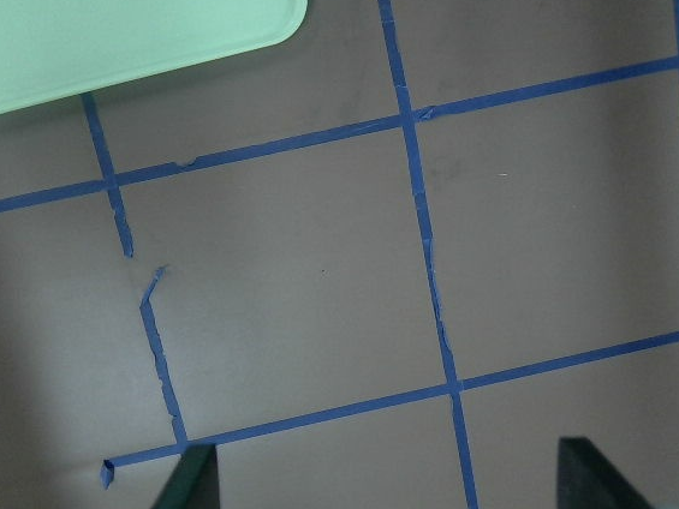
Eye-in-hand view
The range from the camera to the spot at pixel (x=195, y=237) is 18.1in.
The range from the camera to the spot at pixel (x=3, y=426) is 18.8in.
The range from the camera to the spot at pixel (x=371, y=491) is 20.2in.
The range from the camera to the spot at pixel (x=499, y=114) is 18.0in.
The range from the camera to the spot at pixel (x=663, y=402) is 20.3in.
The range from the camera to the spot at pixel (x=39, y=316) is 18.2in.
